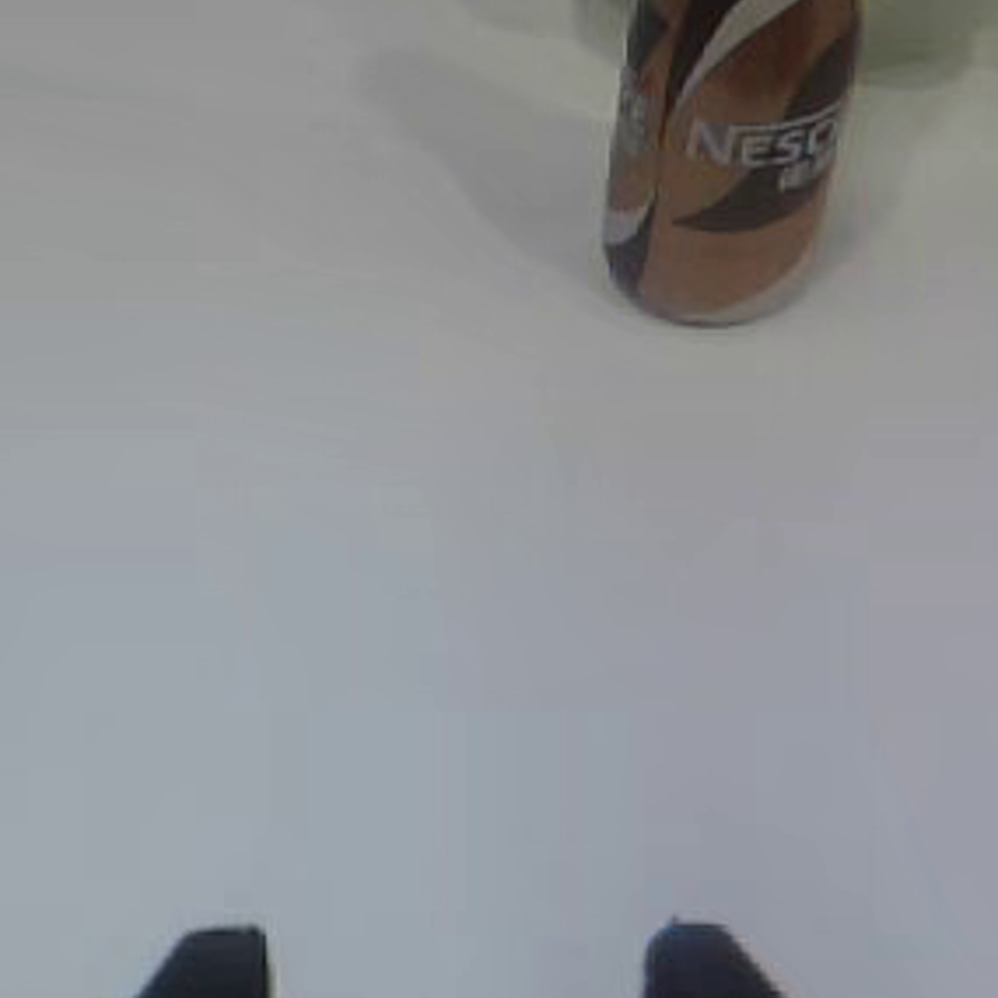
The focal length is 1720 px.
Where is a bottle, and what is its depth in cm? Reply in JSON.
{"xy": [744, 26], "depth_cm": 41.6}
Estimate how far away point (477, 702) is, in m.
0.407
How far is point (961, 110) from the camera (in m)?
0.551
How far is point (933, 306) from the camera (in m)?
0.496
